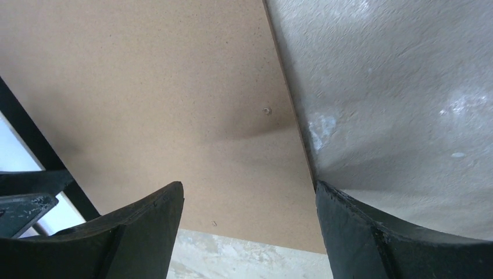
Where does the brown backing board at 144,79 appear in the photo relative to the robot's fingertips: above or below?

Above.

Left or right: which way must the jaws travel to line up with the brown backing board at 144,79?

Left.

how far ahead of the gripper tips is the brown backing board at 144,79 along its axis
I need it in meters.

0.064m.

